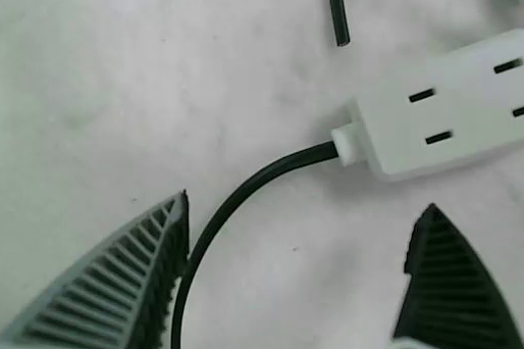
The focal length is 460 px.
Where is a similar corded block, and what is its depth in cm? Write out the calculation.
Pixel: (448, 111)
Edges: (426, 58), (457, 165)
Size in the image = sqrt((457 - 426)^2 + (165 - 58)^2) = 111 px
Actual size: about 2.9 cm
Depth = focal length * actual size / size in the image = 460 * 2.9 / 111 = 12.0 cm
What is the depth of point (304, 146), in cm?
14.4
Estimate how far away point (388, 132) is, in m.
0.121
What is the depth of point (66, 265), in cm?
15.8
